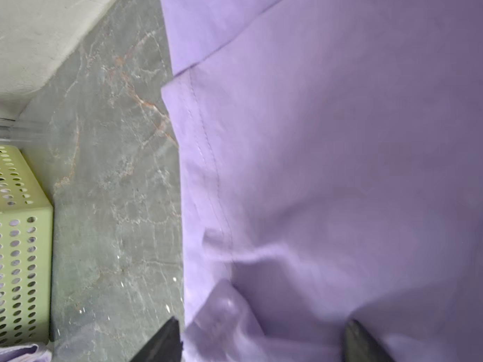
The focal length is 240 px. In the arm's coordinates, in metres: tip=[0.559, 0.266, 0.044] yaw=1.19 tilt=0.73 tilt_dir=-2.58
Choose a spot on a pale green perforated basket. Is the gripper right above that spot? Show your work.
Pale green perforated basket: at (2, 210)
Spot straight below the gripper: (291, 302)
Offset right in the image ≈ -0.352 m
Offset up in the image ≈ 0.023 m
Image right, in the arm's axes = (cos(yaw), sin(yaw)) = (cos(1.19), sin(1.19)) = (0.372, 0.928)
Image up, in the arm's axes = (-sin(yaw), cos(yaw)) = (-0.928, 0.372)
Move = offset right · image right + offset up · image up = -0.352 · (0.372, 0.928) + 0.023 · (-0.928, 0.372) = (-0.152, -0.318) m
Target = tip + move = (0.559, 0.266) + (-0.152, -0.318) = (0.407, -0.052) m
Distance to move = √((-0.152)² + (-0.318)²) = 0.352 m
Lined up (within 0.02 m)? 0.352 ≥ 0.02, so no
